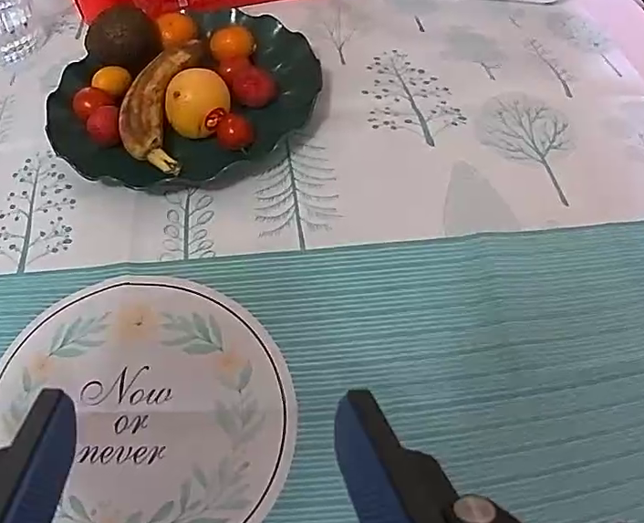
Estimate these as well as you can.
Q1. What is the distance between the camera and pixel (x=15, y=54)?
A1. 52.4 centimeters.

Q2. So how far away from us is pixel (x=67, y=503) in this picture?
A2. 27.7 centimeters.

Q3. Determine the distance from pixel (x=18, y=69) to pixel (x=106, y=164).
A3. 23.8 centimeters.

Q4. Please compute the straight-line distance between pixel (x=15, y=54) and pixel (x=615, y=409).
A4. 65.5 centimeters.

Q5. Is it more than 20 centimeters from the camera to pixel (x=164, y=212)? Write 1 for yes and 0 for no.
A5. 1

Q6. Tell me the distance from the viewpoint to pixel (x=18, y=69).
A6. 51.6 centimeters.

